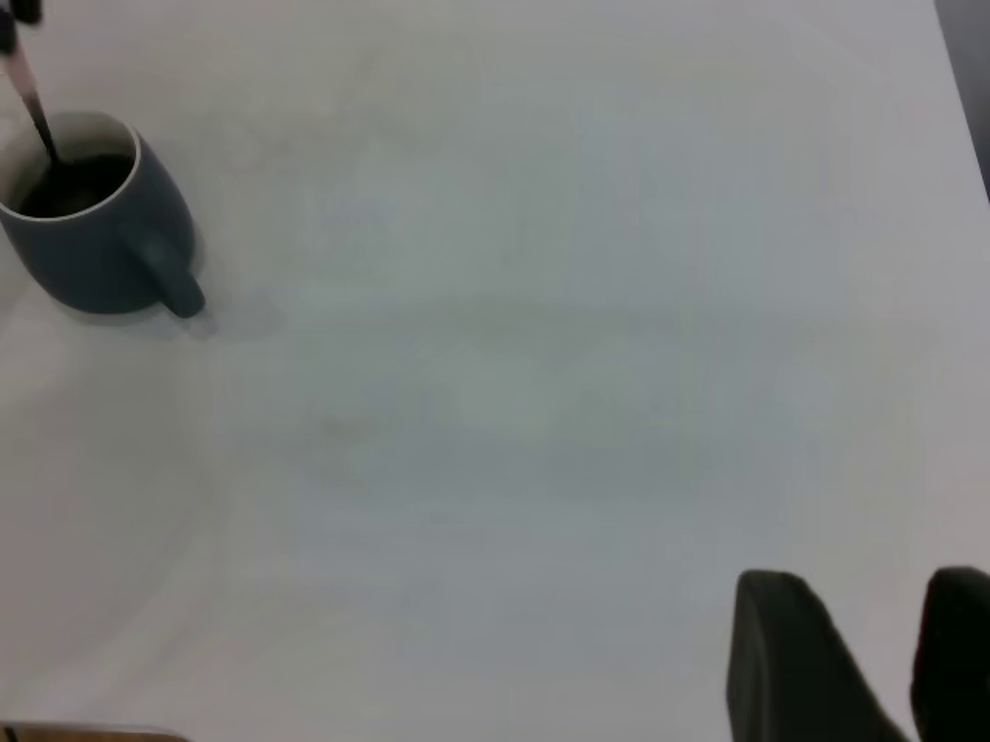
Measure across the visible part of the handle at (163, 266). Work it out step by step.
True size: about 5.9 cm
Edges: (138, 227), (194, 314)
Apparent size = sqrt((194 - 138)^2 + (314 - 227)^2) = 103 px
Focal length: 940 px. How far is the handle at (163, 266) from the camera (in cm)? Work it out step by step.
Depth = focal length * true size / apparent size = 940 * 5.9 / 103 = 53.8 cm
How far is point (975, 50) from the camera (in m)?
0.832
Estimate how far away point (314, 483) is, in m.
0.504
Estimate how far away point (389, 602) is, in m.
0.472
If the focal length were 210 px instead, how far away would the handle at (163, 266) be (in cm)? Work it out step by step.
Depth = focal length * true size / apparent size = 210 * 5.9 / 103 = 12.0 cm
